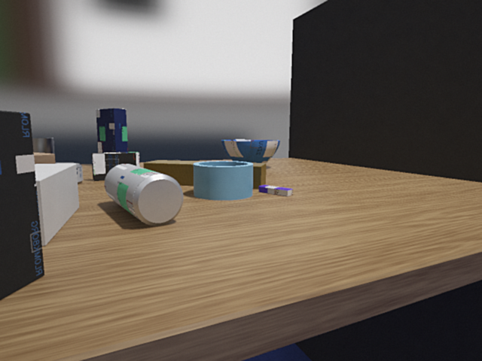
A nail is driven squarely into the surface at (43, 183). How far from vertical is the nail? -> 89°
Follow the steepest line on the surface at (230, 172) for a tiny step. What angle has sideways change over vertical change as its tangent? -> 0°
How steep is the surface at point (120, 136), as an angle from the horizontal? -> 90°
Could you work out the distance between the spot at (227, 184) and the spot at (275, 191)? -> 87 millimetres
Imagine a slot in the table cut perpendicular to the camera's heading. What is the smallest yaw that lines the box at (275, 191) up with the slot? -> 40°
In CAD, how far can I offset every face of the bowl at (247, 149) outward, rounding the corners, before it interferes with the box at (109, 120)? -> 243 millimetres
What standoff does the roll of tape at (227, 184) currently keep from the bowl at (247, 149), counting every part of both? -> 257 millimetres
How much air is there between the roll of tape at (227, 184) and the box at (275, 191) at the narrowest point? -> 14 millimetres
